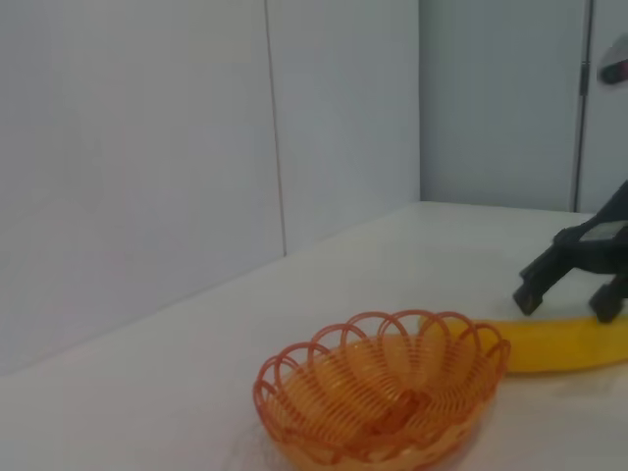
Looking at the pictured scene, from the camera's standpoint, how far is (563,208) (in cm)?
87.5

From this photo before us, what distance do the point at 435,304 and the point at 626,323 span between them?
0.552 ft

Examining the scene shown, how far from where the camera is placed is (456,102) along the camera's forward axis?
0.929 meters

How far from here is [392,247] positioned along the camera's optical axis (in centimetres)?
74.8

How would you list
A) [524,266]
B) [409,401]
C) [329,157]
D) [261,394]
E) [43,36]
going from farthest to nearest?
1. [329,157]
2. [524,266]
3. [43,36]
4. [409,401]
5. [261,394]

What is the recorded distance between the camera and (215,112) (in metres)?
0.600

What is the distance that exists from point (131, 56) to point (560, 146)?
611 mm

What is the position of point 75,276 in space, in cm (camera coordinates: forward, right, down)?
(50.5, -19.5, 3.2)

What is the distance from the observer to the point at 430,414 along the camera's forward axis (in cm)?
36.5

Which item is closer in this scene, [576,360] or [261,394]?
[261,394]

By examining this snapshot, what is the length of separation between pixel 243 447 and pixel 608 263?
0.907 feet

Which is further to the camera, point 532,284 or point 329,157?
point 329,157

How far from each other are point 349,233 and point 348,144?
12.1 centimetres

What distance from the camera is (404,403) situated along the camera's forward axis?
1.250 feet

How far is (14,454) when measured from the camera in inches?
14.77

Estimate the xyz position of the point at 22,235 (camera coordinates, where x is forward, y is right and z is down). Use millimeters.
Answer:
(463, -219, -3)

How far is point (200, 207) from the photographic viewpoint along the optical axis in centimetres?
60.3

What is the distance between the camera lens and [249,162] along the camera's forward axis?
25.61 inches

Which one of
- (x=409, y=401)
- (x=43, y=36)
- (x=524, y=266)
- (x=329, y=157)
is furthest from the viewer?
(x=329, y=157)

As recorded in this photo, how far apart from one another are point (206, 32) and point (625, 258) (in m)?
0.413

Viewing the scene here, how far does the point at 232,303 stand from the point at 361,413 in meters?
0.257

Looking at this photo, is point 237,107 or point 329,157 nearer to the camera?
point 237,107

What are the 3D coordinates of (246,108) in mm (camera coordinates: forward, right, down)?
(636, -64, -138)
